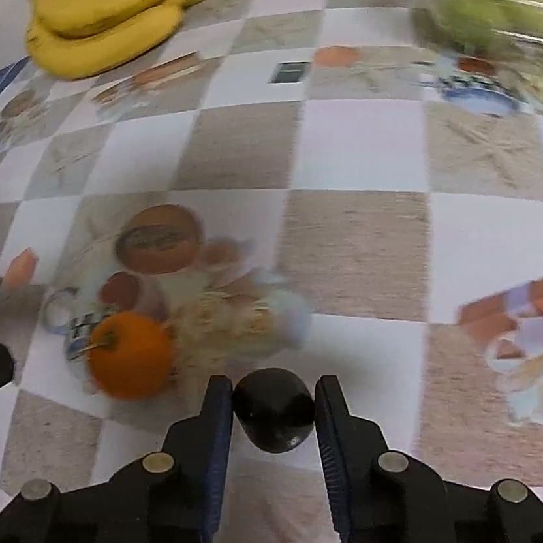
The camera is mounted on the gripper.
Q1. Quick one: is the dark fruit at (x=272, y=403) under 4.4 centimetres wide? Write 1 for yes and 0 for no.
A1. 1

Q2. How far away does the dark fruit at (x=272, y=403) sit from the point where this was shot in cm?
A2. Roughly 11.4 centimetres.

